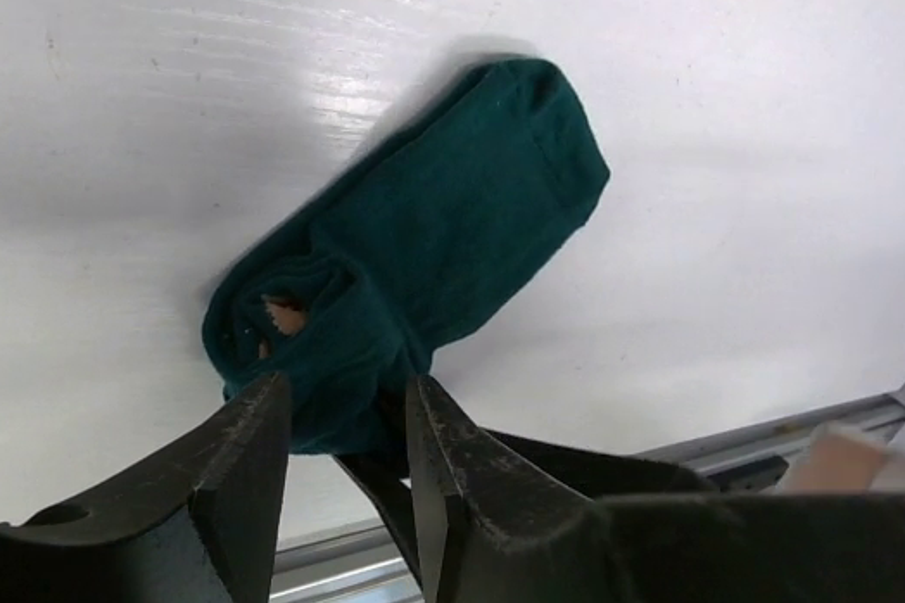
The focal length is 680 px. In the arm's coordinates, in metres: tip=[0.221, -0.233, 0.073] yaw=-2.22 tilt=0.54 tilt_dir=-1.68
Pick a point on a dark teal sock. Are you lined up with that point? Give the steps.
Dark teal sock: pixel (420, 242)
Where the gripper would land: (248, 252)
Offset right in the image ~ 0.055 m
Offset up in the image ~ -0.007 m
Image right, in the arm's axes = (cos(yaw), sin(yaw)) = (cos(-2.22), sin(-2.22)) = (-0.605, -0.797)
Image up, in the arm's axes = (-sin(yaw), cos(yaw)) = (0.797, -0.605)
Move = offset right * image right + offset up * image up = 0.055 * (-0.605, -0.797) + (-0.007) * (0.797, -0.605) = (-0.039, -0.040) m
Goal = tip + move = (0.221, -0.233) + (-0.039, -0.040) = (0.182, -0.273) m
Length of the move = sqrt((-0.039)**2 + (-0.040)**2) = 0.056 m
Lined up (within 0.02 m)? 0.056 >= 0.02, so no
